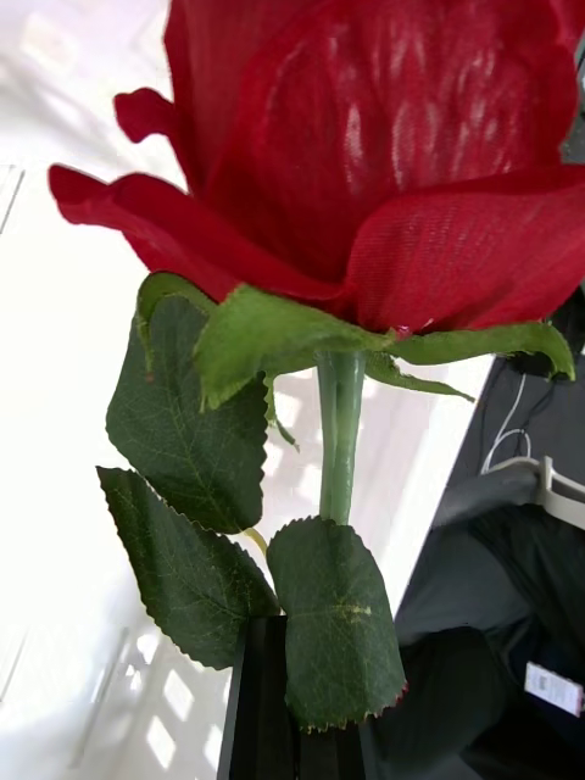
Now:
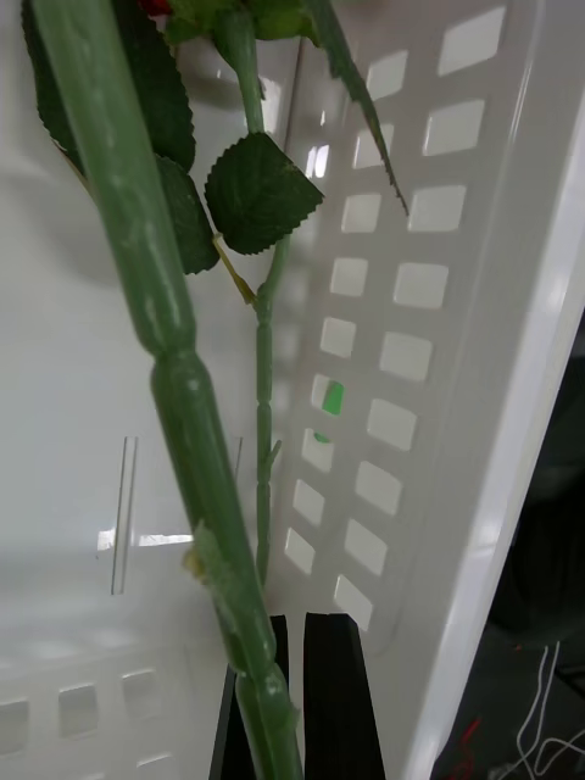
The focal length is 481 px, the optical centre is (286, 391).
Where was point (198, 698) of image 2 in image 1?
out of view
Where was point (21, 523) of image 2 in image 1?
out of view
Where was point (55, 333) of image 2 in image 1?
out of view
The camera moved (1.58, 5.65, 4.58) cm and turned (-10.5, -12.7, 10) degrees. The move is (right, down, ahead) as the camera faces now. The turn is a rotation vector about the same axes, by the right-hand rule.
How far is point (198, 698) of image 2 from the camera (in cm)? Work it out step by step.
Same point in image 1: out of view, so can't triangulate
Depth by eye ~ 20.9 cm
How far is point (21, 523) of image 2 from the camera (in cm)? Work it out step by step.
Same point in image 1: out of view, so can't triangulate
Depth by eye ~ 18.2 cm
